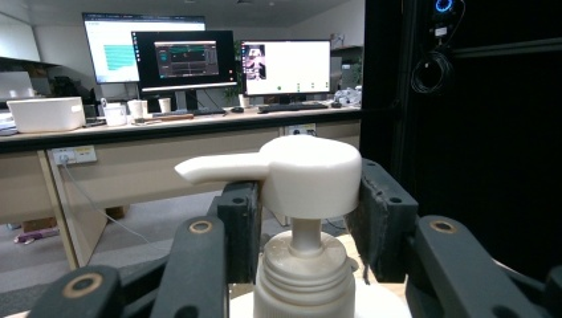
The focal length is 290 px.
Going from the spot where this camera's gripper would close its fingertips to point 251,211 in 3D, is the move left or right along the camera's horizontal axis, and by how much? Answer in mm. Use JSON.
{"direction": "left", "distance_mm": 18}

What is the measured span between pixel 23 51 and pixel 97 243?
14.460 ft

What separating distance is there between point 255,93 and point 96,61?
2916 mm

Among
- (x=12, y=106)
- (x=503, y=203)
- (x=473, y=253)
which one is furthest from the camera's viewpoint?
(x=12, y=106)

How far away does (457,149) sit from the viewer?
47.13 inches

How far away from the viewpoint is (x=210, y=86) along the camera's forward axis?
1.819 metres

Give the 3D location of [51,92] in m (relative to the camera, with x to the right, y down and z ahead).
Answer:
(-3.635, -1.068, 4.503)

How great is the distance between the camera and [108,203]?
149.8 cm

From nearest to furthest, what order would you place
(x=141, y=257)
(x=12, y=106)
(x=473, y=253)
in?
(x=473, y=253) → (x=12, y=106) → (x=141, y=257)

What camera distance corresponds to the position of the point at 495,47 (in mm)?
988

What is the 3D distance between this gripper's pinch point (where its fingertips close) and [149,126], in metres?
1.033

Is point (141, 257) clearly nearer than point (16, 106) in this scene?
No

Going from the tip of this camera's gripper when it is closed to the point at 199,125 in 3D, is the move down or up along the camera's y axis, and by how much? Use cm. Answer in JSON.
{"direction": "up", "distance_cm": 13.7}

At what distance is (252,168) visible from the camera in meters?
0.088

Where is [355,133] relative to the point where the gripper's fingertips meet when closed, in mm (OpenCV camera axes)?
(455, -172, 1676)

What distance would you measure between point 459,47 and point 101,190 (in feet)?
5.767

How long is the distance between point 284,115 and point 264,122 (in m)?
0.100

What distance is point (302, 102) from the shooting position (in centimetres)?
192.9

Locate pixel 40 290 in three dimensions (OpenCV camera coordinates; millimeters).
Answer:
(-1190, 649, 1412)

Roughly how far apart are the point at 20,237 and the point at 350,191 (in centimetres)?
245.0

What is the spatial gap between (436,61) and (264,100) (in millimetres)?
1027

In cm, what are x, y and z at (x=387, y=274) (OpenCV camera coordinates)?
(3.0, 3.2, 8.0)

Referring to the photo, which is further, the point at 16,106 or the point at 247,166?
the point at 16,106

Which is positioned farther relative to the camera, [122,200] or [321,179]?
[122,200]

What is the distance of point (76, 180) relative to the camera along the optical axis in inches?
56.04

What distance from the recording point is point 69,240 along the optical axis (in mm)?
1481

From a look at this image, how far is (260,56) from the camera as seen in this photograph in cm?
176.4
